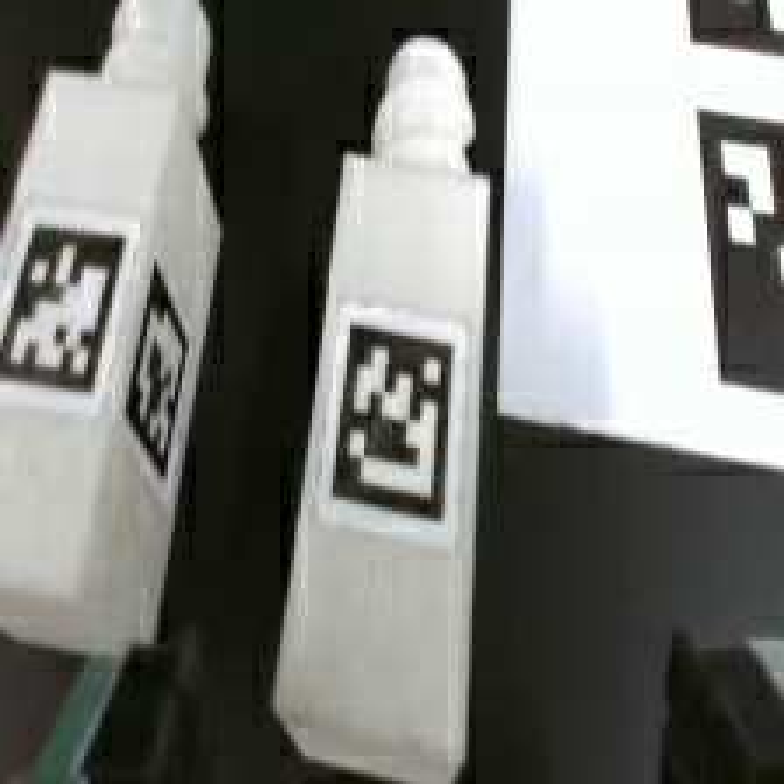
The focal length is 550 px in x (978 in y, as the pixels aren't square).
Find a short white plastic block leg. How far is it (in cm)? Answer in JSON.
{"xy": [372, 666], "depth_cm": 8.7}
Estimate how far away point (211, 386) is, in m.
0.13
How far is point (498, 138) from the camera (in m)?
0.15
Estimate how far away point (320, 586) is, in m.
0.09
